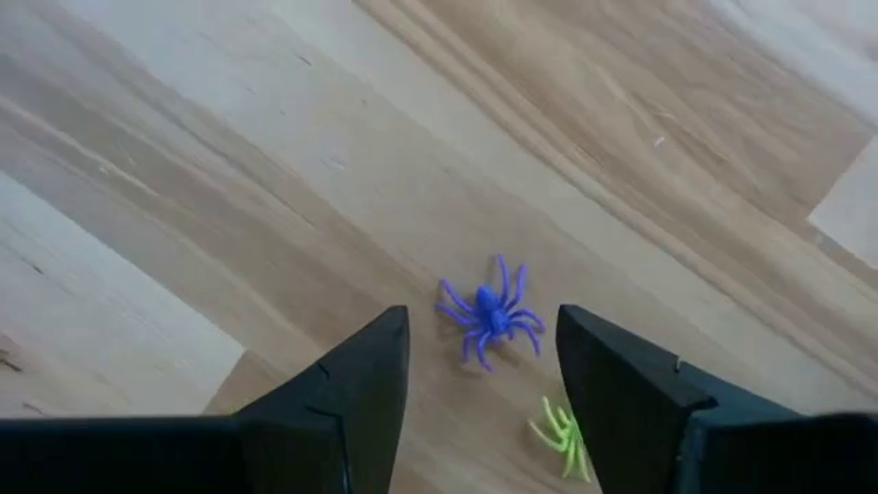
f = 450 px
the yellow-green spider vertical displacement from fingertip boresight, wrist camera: Down 5.1 cm
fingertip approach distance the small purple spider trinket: 2.4 cm
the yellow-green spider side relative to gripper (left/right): Right
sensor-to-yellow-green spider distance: 13.9 cm
